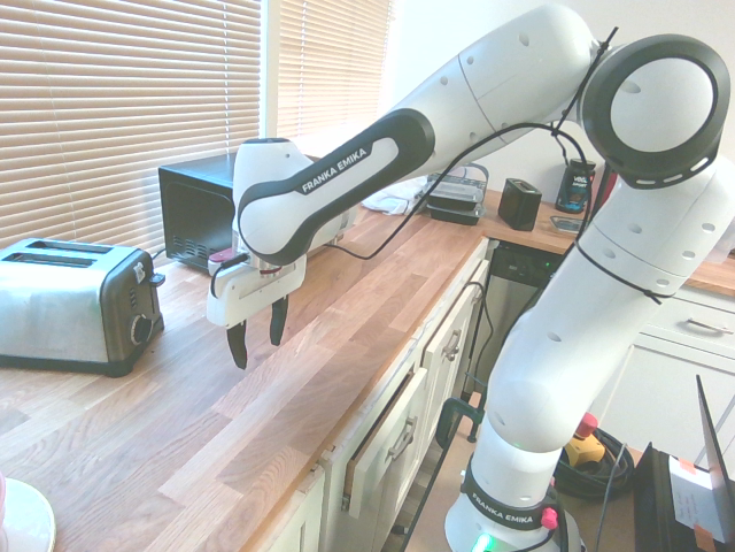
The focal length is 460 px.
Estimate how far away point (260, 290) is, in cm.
68.6
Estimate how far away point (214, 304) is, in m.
0.630
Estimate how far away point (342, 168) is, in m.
0.479
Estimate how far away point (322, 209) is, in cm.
49.7
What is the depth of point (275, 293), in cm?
72.4
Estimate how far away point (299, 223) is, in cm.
50.8
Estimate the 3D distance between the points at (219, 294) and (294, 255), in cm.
15.6
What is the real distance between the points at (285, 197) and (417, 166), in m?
0.149
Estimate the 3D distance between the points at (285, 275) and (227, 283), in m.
0.131
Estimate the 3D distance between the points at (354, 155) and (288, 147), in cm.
17.3
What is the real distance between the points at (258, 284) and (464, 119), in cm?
38.3
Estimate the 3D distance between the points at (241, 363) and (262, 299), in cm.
11.0
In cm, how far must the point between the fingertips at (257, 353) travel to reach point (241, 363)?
5.0
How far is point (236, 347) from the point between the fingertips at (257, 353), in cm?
6.7
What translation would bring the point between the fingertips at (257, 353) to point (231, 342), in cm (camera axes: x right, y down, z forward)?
-2.6, -2.8, -6.2
